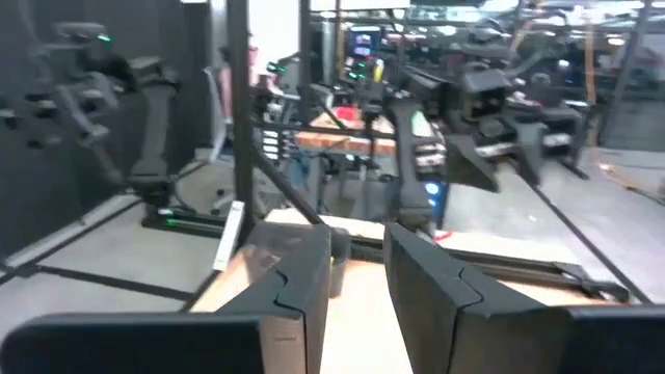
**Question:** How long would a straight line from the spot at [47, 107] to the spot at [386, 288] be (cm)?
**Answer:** 63.0 cm

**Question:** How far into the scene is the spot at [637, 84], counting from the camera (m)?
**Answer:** 4.006 m

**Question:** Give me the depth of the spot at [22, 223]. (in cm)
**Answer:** 205.0 cm

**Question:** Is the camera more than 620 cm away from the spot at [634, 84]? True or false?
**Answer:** false

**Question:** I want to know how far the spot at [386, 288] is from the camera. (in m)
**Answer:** 0.667 m

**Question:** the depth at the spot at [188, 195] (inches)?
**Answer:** 116.3 in

